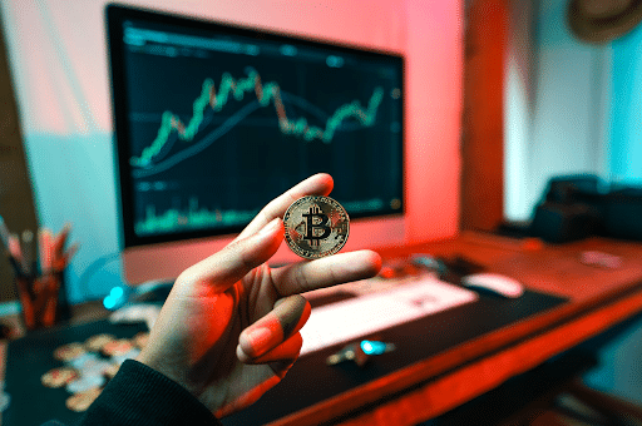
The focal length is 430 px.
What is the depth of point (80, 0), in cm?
69.7
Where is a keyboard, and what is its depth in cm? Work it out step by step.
Pixel: (379, 308)
Opposite edges: (301, 330), (474, 292)
Span in pixels = √((474 - 301)² + (330 - 292)²) = 177 px
Actual span ≈ 24.1 cm
Distance from the camera = focal length × actual span / span in pixels = 430 × 24.1 / 177 = 58.5 cm
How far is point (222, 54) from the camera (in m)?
0.65
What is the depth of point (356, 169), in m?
0.78
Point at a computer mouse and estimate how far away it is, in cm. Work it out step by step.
Pixel: (494, 283)
Opposite edges: (462, 278), (523, 290)
Span in pixels = √((523 - 462)² + (290 - 278)²) = 62 px
Actual span ≈ 9.3 cm
Distance from the camera = focal length × actual span / span in pixels = 430 × 9.3 / 62 = 64.5 cm
